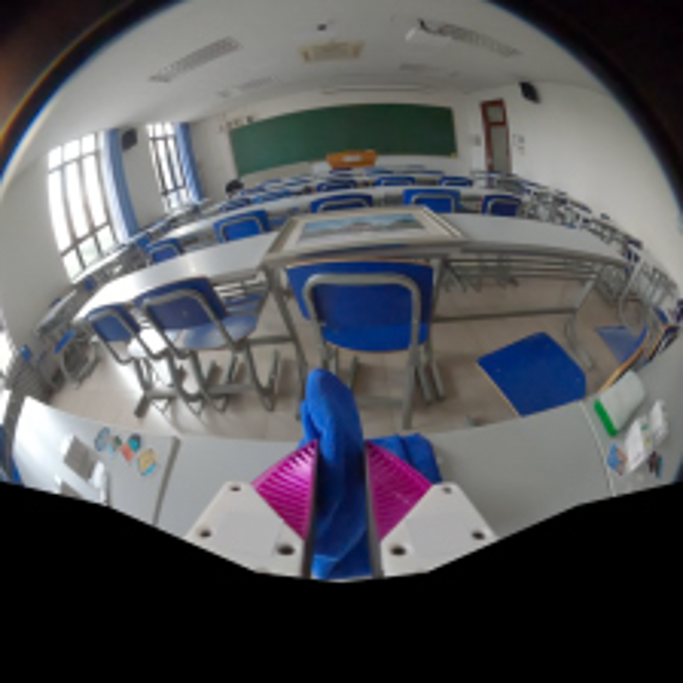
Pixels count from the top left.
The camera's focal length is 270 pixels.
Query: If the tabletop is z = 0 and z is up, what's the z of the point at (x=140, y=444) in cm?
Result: 0.0 cm
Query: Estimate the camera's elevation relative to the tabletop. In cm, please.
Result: 29.1 cm
